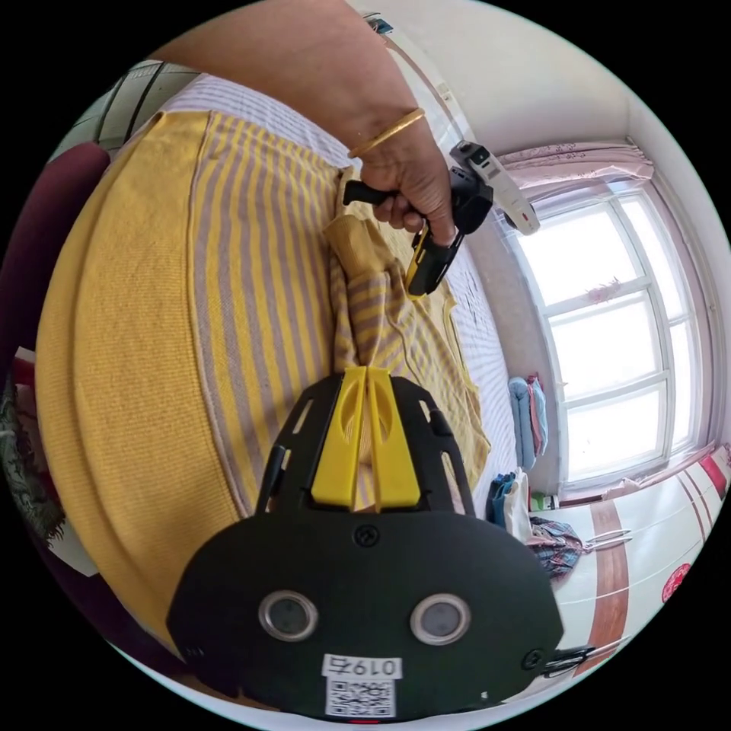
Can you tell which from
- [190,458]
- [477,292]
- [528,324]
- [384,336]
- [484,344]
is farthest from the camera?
[528,324]

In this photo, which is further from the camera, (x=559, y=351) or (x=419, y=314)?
(x=559, y=351)

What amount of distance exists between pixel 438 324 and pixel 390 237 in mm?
212

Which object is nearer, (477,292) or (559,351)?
(477,292)

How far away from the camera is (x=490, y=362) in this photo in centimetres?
96.0

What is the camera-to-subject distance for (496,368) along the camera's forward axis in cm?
108.4

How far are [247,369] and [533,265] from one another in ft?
8.52

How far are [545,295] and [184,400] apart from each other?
8.389 ft

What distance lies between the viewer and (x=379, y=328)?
0.21 metres

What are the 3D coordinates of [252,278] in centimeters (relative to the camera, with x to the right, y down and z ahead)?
(-9.4, -7.5, 14.8)

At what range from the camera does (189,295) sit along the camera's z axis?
0.10 metres

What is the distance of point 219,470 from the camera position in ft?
0.32

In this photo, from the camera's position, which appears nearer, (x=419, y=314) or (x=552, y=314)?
(x=419, y=314)

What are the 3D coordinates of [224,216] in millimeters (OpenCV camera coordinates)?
(-125, -133, 129)

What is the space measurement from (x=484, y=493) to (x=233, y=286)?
2.454 feet

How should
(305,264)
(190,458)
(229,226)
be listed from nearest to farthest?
(190,458), (229,226), (305,264)

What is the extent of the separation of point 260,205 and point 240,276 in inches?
3.93

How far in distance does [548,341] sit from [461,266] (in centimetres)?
131.3

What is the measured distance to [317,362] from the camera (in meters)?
0.19

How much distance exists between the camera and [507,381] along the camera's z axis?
1389mm

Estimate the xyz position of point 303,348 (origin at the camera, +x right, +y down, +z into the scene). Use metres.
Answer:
(-0.056, -0.020, 0.178)

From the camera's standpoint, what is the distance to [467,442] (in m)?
0.43

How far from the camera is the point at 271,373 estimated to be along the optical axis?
14.8 cm
